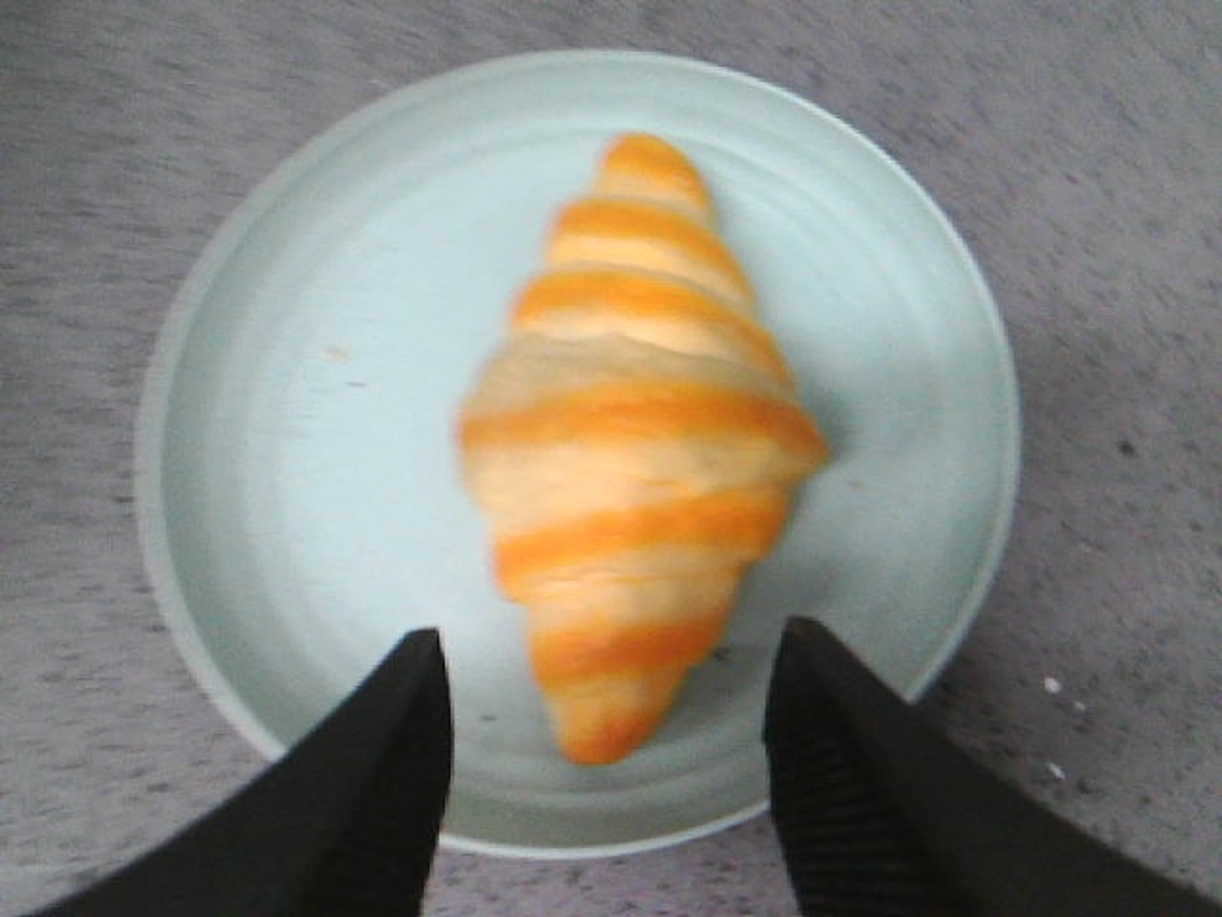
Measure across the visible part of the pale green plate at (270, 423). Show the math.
True span ≈ 20.3 cm
Edge pixels: (201, 258), (961, 642)
Span in the image = √((961 − 201)² + (642 − 258)²) = 852 px
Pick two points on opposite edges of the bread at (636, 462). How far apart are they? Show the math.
True span ≈ 7.6 cm
Edge pixels: (483, 370), (774, 545)
Span in the image = √((774 − 483)² + (545 − 370)²) = 340 px
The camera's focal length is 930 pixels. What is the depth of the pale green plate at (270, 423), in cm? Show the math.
Distance = focal length × true span / span in the image = 930 × 20.3 / 852 = 22.2 cm
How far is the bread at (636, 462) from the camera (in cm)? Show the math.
Distance = focal length × true span / span in the image = 930 × 7.6 / 340 = 20.8 cm
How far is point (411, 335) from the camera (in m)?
0.255
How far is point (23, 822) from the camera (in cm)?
21.4
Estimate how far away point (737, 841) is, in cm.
21.0
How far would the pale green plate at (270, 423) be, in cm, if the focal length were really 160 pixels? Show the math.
Distance = focal length × true span / span in the image = 160 × 20.3 / 852 = 3.8 cm
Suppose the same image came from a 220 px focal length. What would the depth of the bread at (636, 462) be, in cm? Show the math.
Distance = focal length × true span / span in the image = 220 × 7.6 / 340 = 4.9 cm
